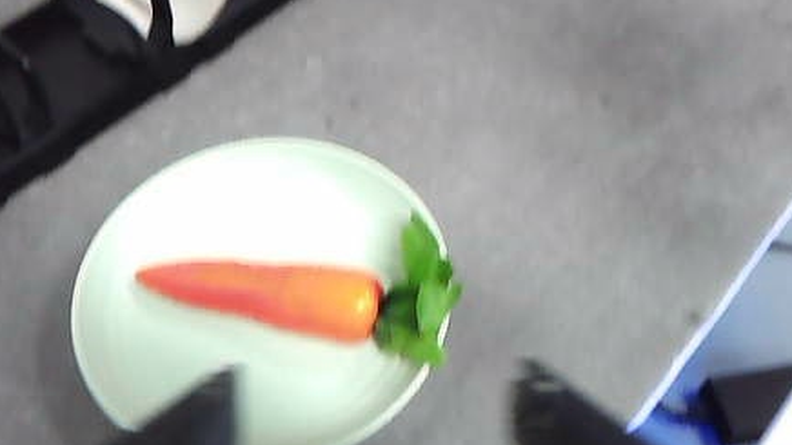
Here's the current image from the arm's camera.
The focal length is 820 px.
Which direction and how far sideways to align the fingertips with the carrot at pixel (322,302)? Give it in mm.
Left: 31 mm

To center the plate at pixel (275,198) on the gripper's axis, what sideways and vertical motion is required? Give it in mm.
Left: 63 mm / down: 90 mm

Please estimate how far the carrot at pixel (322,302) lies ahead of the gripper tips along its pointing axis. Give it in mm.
288 mm

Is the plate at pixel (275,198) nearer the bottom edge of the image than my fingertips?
No

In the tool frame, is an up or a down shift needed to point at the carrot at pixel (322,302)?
Down

